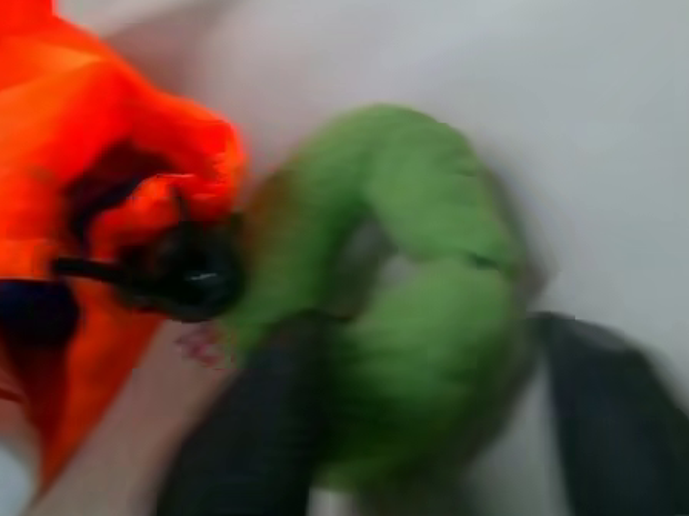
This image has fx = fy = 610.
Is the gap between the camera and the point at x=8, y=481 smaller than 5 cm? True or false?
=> False.
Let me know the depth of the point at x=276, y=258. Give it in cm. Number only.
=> 10.7
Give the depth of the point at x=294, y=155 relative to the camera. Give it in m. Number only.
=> 0.117
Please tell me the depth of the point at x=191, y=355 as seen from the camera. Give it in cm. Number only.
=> 12.6
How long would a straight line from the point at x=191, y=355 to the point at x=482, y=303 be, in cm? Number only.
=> 6.5
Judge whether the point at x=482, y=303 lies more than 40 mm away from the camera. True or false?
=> True.
